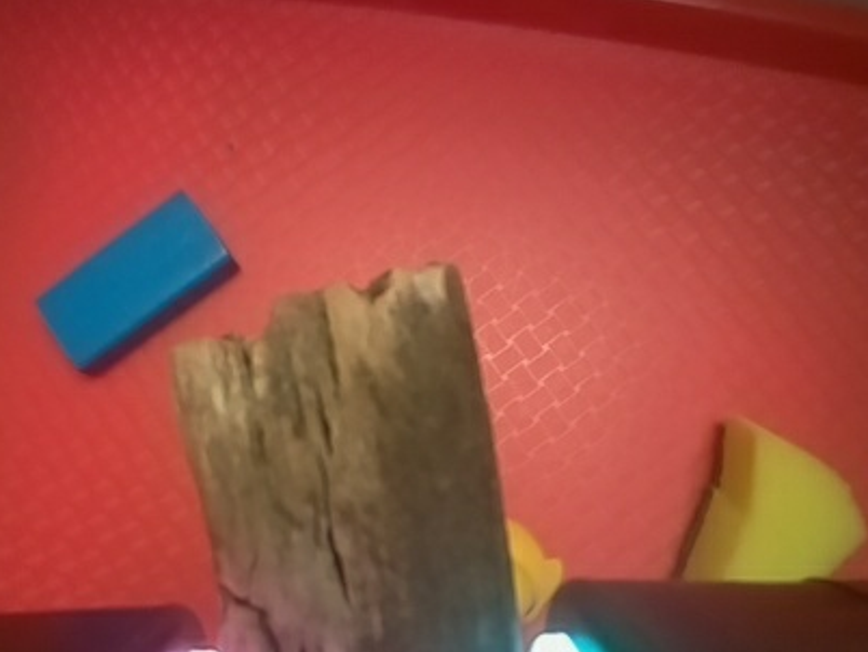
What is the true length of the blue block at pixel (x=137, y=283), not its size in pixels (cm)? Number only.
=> 6.2
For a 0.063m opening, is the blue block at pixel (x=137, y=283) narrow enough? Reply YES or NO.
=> YES
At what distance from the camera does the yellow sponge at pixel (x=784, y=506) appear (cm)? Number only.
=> 18.6
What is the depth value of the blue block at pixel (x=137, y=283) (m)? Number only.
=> 0.229
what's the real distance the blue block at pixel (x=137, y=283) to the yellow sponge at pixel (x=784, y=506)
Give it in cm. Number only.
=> 20.1
